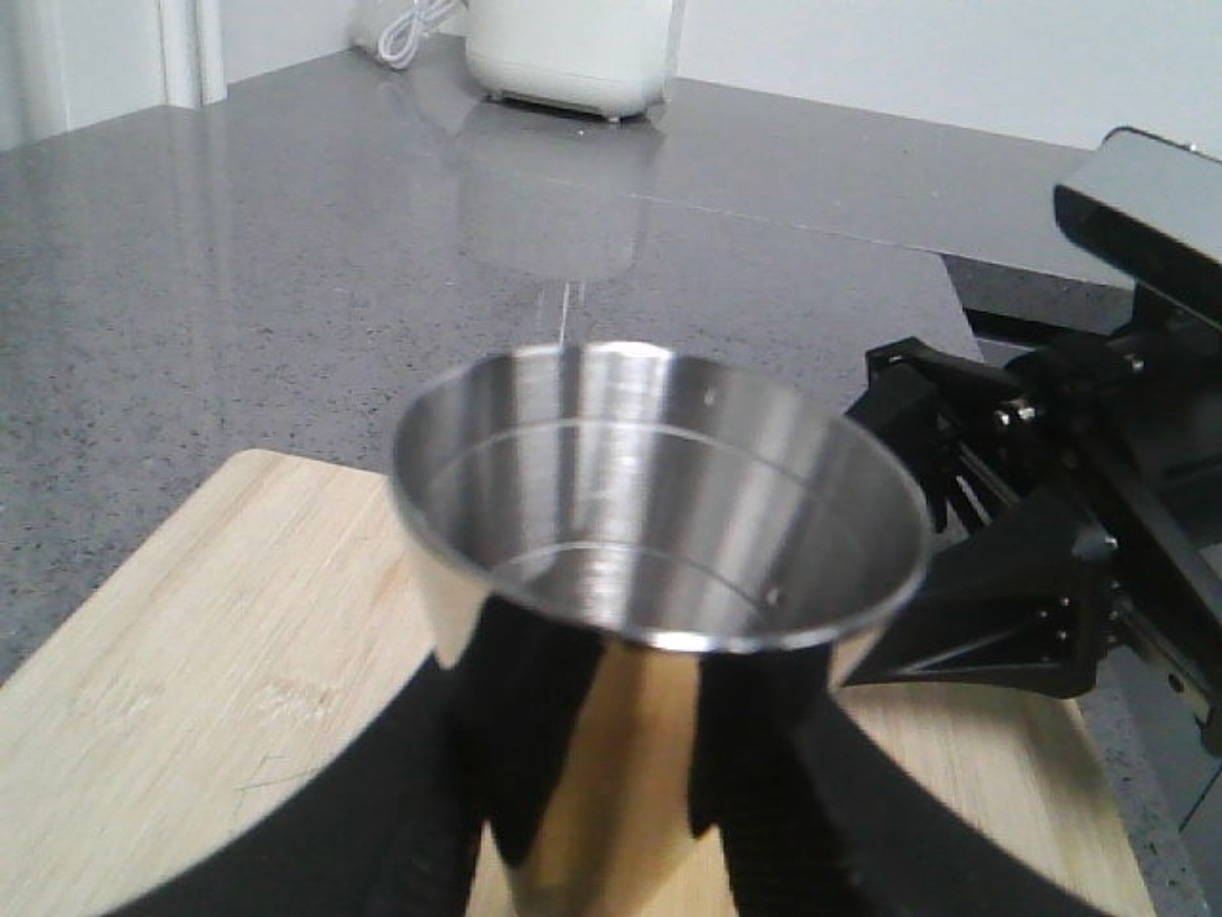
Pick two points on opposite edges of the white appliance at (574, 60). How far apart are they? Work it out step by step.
Actual span ~ 20.3 cm
Edge pixels: (468, 60), (674, 60)
Span in the image = 674 - 468 = 206 px
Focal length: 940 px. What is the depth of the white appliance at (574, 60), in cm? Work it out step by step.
Depth = focal length * actual span / span in the image = 940 * 20.3 / 206 = 92.6 cm
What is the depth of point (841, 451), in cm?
9.6
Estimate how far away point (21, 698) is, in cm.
22.6
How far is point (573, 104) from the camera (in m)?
0.926
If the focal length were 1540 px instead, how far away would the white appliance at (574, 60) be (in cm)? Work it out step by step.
Depth = focal length * actual span / span in the image = 1540 * 20.3 / 206 = 151.8 cm
